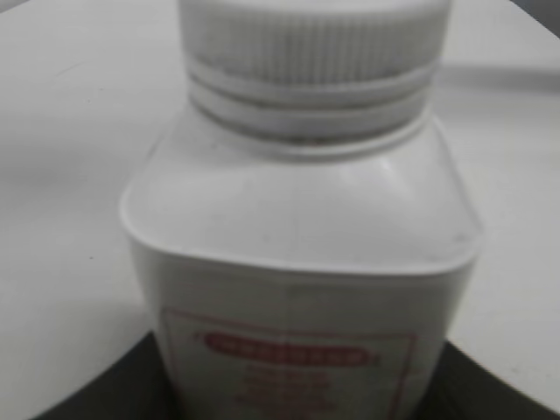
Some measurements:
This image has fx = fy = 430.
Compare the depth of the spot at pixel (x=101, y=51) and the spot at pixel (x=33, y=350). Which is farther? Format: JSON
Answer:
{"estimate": "spot at pixel (x=101, y=51)"}
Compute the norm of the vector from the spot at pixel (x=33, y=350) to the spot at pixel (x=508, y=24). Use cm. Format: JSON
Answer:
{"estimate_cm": 50.4}
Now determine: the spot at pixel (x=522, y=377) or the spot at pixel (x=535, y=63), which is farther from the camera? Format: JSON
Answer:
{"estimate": "spot at pixel (x=535, y=63)"}
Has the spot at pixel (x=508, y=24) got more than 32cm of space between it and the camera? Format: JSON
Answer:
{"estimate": true}
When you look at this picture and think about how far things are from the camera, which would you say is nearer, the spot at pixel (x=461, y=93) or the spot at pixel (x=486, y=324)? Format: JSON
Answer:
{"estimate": "spot at pixel (x=486, y=324)"}
